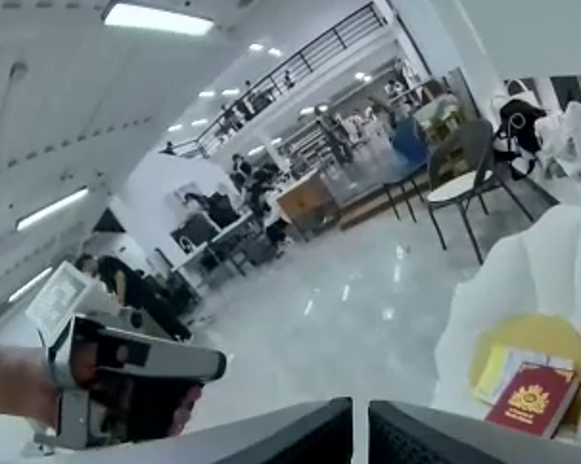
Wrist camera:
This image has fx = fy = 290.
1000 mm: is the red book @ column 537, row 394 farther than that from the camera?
nope
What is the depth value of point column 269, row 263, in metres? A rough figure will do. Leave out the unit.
4.45
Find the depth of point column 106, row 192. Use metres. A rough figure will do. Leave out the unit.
5.34
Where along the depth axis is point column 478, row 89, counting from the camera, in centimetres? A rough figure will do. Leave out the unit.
202
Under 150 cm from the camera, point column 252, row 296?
nope
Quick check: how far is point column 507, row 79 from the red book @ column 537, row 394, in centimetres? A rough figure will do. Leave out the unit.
221
